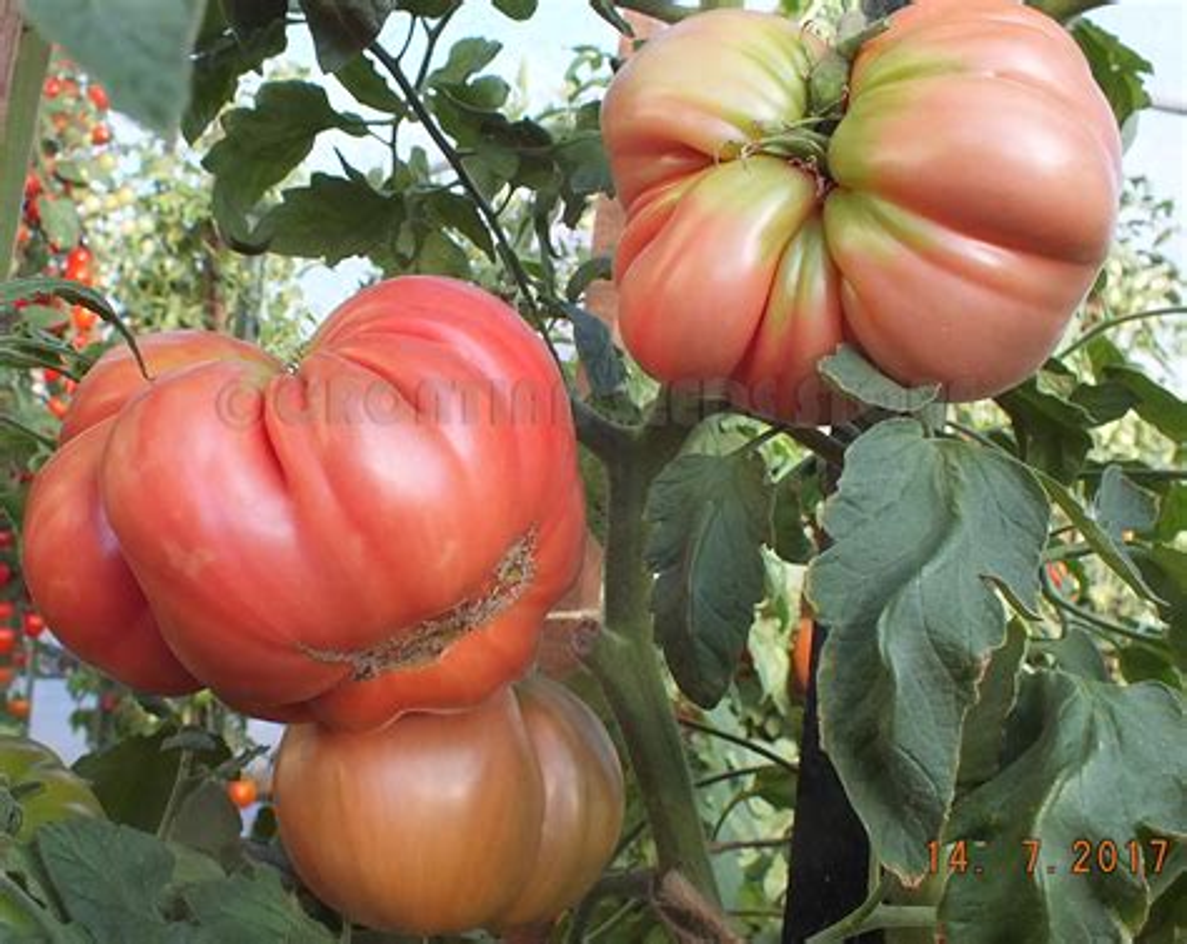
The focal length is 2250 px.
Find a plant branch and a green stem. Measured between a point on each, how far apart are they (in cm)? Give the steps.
Plant branch: at (469, 189), depth ≈ 64.9 cm
Green stem: at (642, 667), depth ≈ 61.0 cm
Gap in the image plane ≈ 14.3 cm
Depth gap = 64.9 - 61.0 = 3.9 cm
Straight-line distance = √(gap in the image plane² + depth gap²) = √(14.3² + 3.9²) = 14.8 cm
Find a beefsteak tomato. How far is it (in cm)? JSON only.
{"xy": [316, 509], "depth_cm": 49.0}
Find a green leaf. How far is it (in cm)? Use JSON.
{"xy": [917, 617], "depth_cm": 46.7}
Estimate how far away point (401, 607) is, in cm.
49.7
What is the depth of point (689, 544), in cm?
57.5
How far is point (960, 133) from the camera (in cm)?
49.1
